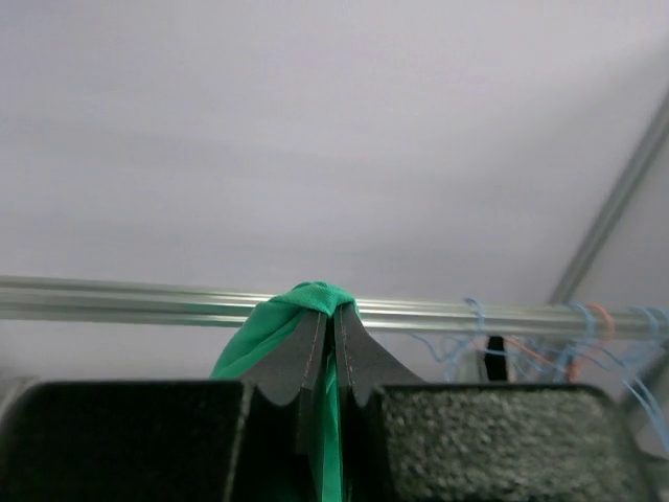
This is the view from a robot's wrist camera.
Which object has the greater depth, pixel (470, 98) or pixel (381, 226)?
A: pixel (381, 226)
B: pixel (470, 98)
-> A
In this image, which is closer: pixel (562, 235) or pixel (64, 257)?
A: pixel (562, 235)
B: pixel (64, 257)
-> B
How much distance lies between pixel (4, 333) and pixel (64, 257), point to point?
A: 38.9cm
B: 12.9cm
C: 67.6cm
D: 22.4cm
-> D
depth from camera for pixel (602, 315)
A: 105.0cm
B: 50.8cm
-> B
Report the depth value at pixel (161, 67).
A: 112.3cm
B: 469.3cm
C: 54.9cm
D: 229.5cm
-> C
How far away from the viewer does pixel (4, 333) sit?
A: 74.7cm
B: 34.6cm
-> A
